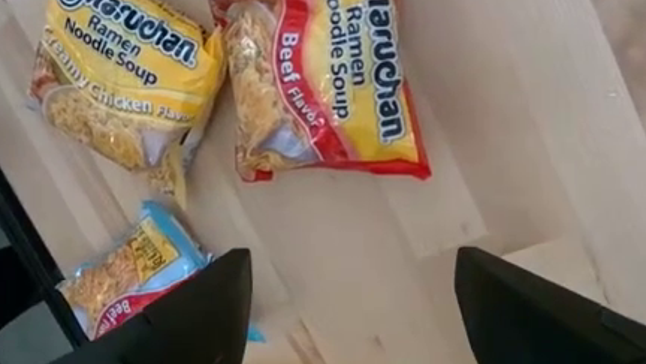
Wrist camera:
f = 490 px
[request] Spin the picture a full turn in its own plane. Which side of the yellow creamy chicken packet at (127, 63) is the red beef packet at (329, 56) on then, left or right?
[reply] Right.
[request] If this image were shown on a transparent display and viewed from its front, is the yellow creamy chicken packet at (127, 63) to the right or left of the red beef packet at (329, 56)?
[reply] Left.
